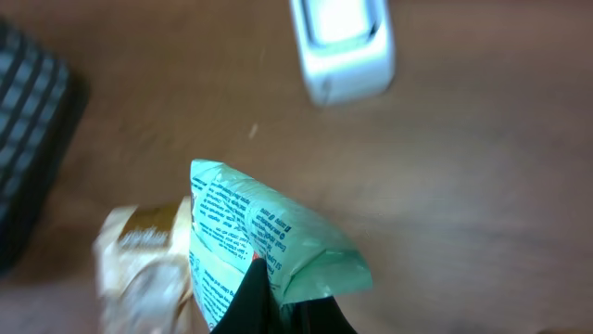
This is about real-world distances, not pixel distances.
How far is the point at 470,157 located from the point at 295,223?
27.4 centimetres

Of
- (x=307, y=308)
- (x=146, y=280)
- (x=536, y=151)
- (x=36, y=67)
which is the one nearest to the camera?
(x=307, y=308)

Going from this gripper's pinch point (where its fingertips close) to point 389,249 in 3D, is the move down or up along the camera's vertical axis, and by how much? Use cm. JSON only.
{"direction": "down", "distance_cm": 4.8}

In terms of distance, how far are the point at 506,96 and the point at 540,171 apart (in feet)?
0.268

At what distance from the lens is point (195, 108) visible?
414 millimetres

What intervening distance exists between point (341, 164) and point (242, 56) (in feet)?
0.695

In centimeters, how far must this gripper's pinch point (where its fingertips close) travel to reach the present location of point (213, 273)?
3.8

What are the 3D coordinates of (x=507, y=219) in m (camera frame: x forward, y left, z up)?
(0.275, -0.197, -0.050)

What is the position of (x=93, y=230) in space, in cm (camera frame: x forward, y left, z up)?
(40.8, 27.5, -8.9)

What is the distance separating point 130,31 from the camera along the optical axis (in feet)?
1.638

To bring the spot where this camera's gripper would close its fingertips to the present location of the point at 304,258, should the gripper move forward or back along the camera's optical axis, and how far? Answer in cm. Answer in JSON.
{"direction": "back", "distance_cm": 1.8}

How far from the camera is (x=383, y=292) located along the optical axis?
0.945ft

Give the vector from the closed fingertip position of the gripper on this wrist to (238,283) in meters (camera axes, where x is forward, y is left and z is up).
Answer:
(0.012, 0.019, -0.007)

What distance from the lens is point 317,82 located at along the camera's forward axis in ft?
1.058

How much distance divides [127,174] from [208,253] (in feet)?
1.175

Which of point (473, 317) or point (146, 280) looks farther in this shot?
point (146, 280)

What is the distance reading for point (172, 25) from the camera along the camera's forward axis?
1.553 feet

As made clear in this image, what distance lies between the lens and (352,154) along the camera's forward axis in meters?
0.334

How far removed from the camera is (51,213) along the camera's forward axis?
43.7 centimetres

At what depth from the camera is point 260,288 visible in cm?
7.4

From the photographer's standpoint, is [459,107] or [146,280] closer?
[459,107]

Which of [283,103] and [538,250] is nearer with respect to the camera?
[538,250]

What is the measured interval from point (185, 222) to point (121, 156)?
162 millimetres

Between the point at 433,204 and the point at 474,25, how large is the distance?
209mm

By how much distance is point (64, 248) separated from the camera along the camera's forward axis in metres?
0.414

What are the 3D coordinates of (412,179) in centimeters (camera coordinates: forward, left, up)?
(30.9, -12.2, -1.4)

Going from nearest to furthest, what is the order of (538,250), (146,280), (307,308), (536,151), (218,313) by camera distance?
(307,308), (218,313), (538,250), (536,151), (146,280)
